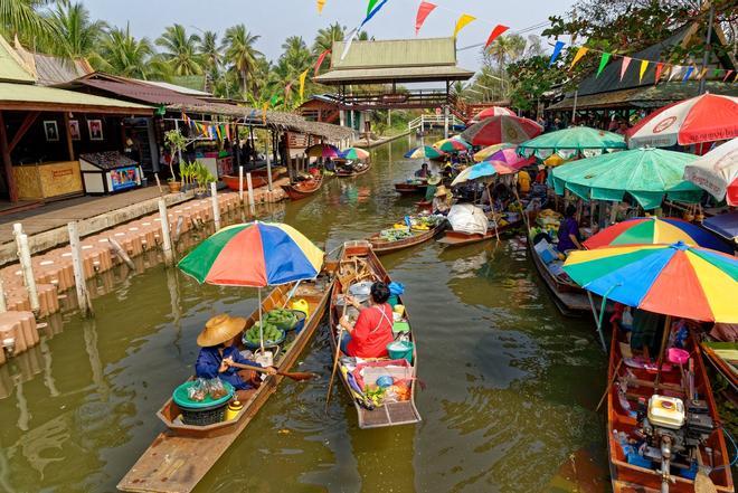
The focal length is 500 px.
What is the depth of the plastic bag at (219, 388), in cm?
673.0
